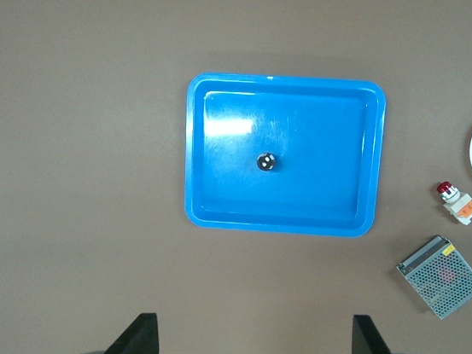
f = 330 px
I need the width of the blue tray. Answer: 13.1 inches
